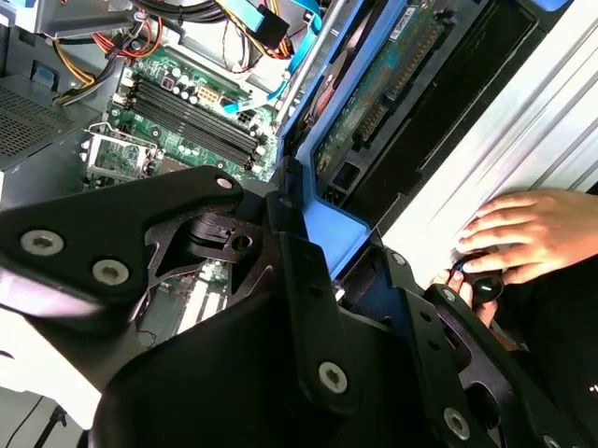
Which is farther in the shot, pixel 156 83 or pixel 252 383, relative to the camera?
pixel 156 83

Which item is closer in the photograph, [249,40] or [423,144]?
[423,144]

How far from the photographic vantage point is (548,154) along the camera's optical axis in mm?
408

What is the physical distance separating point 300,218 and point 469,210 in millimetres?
396

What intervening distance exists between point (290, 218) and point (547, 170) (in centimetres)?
42.4

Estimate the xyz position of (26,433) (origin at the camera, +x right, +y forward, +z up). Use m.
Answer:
(-1.030, 1.392, -0.804)

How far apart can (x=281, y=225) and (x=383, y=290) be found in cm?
3.8

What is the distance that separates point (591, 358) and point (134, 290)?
65.0 centimetres

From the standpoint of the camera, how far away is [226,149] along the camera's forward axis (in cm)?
39.2

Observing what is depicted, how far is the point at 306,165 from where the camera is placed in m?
0.154

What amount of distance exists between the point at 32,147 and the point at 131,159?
0.373ft

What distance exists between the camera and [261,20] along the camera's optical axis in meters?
0.165

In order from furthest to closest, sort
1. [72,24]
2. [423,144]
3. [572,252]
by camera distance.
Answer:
[572,252]
[72,24]
[423,144]

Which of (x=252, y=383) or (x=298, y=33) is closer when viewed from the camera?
(x=252, y=383)

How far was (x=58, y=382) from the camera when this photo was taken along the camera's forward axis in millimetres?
64

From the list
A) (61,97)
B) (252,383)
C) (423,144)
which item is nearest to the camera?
(252,383)

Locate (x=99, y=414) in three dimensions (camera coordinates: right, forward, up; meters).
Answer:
(-0.028, 0.052, -0.028)

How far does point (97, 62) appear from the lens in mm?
364

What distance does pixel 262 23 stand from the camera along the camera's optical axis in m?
0.166

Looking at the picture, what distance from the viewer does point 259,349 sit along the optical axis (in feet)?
0.236

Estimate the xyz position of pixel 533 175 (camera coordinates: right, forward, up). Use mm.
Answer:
(271, 421, 54)

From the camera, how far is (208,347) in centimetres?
6.7

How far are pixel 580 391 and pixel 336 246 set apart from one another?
23.21 inches
